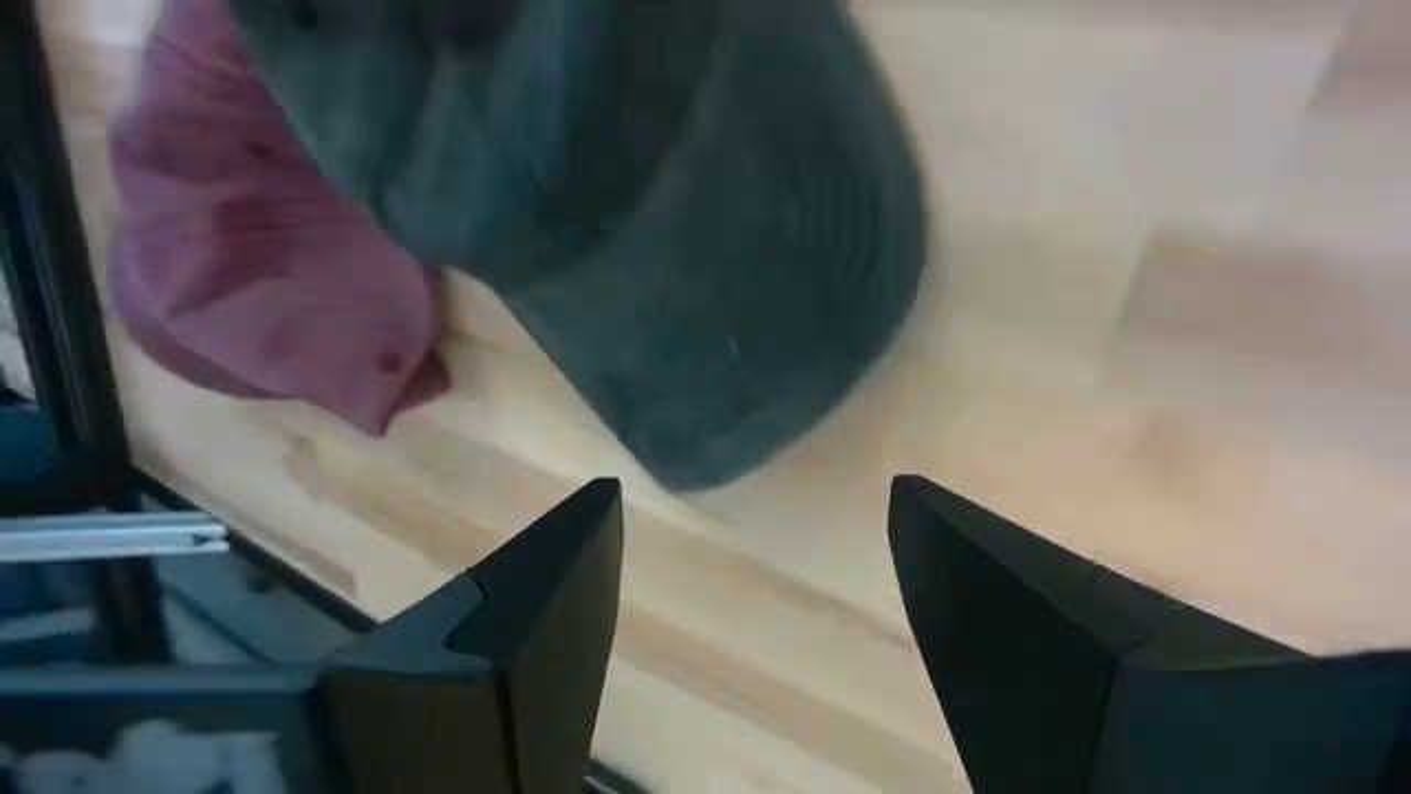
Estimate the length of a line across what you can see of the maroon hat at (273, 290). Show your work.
True span ≈ 15.7 cm
Edges: (128, 107), (383, 428)
Apparent span = sqrt((383 - 128)^2 + (428 - 107)^2) = 410 px
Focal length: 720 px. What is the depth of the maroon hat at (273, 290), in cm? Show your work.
Depth = focal length * true span / apparent span = 720 * 15.7 / 410 = 27.6 cm
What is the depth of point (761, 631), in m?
0.263
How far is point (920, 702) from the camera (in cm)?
23.9
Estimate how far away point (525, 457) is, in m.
0.297
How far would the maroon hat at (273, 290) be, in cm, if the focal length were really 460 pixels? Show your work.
Depth = focal length * true span / apparent span = 460 * 15.7 / 410 = 17.6 cm
